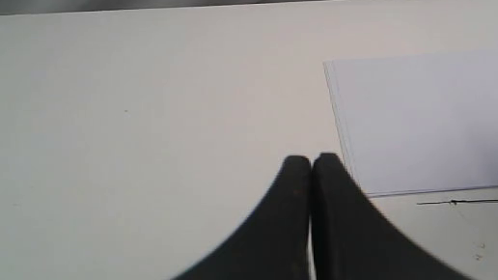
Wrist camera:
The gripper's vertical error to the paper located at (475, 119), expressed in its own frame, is 5 inches down.
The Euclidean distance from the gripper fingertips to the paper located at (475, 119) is 14 inches.
